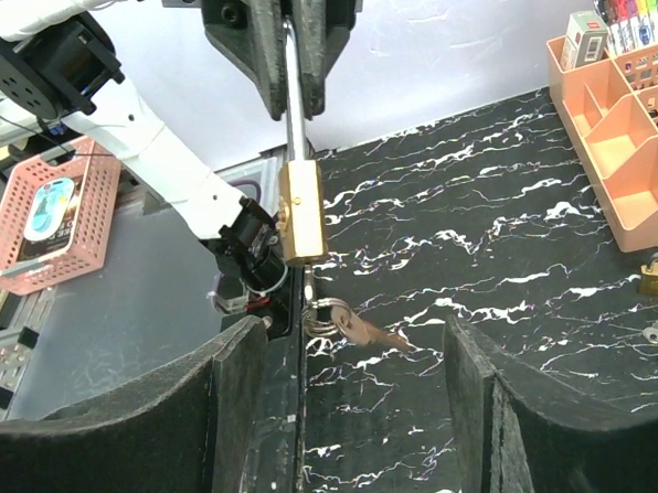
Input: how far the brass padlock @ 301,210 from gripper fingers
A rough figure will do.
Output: 4 cm
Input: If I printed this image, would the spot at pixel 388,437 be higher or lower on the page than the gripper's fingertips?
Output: lower
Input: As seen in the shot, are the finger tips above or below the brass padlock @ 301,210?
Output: below
